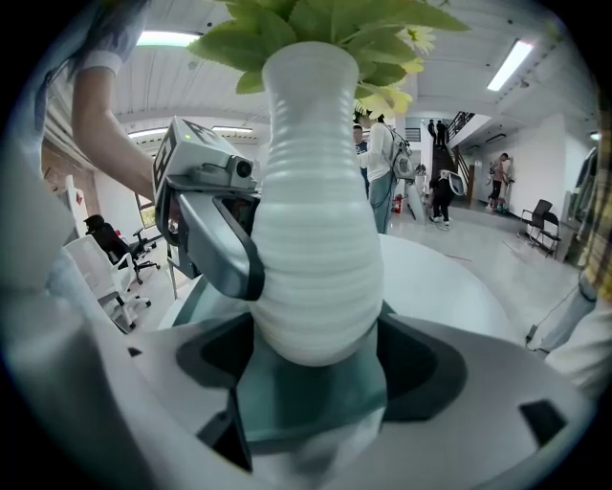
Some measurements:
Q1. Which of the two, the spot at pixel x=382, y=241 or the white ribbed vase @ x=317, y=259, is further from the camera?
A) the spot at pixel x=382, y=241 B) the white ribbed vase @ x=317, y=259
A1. A

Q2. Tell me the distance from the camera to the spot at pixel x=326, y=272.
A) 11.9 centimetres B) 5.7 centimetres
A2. B

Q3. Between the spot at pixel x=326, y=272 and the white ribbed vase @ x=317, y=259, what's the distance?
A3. 0.6 centimetres

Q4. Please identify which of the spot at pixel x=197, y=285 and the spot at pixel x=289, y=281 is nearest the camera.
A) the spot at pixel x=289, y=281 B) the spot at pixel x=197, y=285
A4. A

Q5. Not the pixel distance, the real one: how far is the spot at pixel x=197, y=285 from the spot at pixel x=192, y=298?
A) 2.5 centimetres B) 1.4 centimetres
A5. A

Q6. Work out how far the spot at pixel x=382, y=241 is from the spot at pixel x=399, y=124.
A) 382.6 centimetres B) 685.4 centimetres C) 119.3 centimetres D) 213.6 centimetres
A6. A

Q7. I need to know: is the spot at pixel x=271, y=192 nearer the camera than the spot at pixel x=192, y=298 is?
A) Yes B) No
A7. A

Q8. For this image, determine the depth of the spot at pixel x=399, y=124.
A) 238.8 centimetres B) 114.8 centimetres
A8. A

